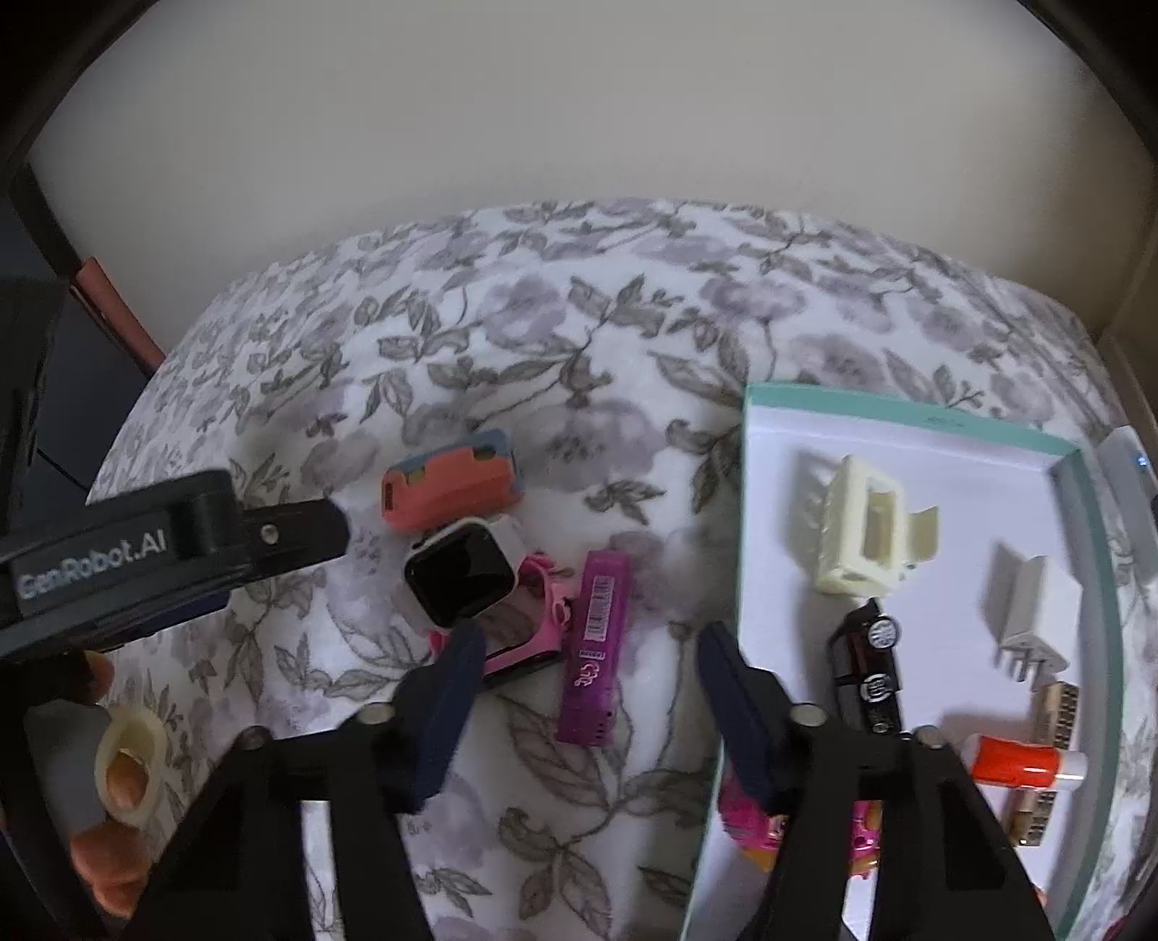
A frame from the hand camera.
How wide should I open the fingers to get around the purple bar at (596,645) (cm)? About 2.2 centimeters.
